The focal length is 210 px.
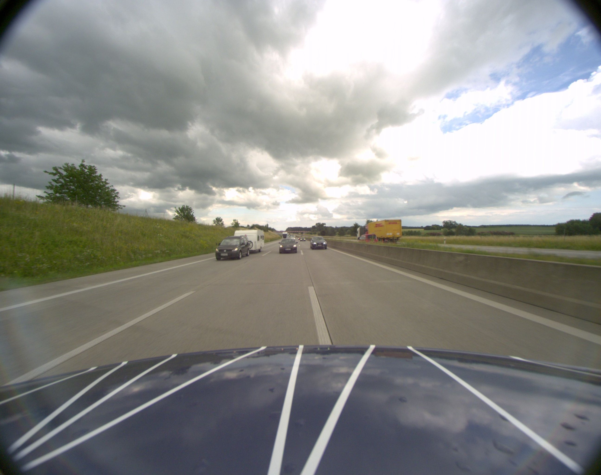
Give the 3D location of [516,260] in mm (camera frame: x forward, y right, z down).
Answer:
(6064, 6178, 582)

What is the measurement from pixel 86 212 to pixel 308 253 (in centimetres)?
2336

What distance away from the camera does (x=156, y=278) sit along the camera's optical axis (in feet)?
30.7

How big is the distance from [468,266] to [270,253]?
57.0 feet

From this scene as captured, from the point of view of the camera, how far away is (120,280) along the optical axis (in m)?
9.11

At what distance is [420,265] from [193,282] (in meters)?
8.95

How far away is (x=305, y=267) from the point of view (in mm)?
11223

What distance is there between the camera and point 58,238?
14206 millimetres

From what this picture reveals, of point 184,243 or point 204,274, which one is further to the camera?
point 184,243

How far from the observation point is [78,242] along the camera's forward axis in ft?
49.4

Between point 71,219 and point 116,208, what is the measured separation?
12.9m

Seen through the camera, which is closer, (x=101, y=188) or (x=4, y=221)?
(x=4, y=221)

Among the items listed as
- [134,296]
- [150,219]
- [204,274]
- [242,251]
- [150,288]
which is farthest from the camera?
[150,219]

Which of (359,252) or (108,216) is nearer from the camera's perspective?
(359,252)

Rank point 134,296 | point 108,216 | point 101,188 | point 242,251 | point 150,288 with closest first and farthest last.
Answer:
point 134,296, point 150,288, point 242,251, point 108,216, point 101,188

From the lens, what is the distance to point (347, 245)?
20968 millimetres

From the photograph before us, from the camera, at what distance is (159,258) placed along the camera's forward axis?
19.5 m

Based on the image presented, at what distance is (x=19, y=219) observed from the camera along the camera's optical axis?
1354 centimetres

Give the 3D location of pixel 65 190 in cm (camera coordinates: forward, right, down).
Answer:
(2730, -3052, -638)

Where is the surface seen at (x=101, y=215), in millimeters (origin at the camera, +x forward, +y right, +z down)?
(22537, -21383, -2650)

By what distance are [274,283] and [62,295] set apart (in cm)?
674

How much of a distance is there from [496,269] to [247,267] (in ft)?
34.1

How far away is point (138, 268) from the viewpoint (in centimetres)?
1278
